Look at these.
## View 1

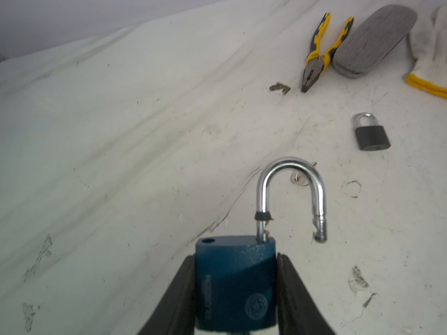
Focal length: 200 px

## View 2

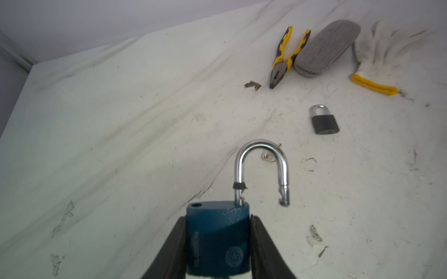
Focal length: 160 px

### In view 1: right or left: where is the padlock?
right

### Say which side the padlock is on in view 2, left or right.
right

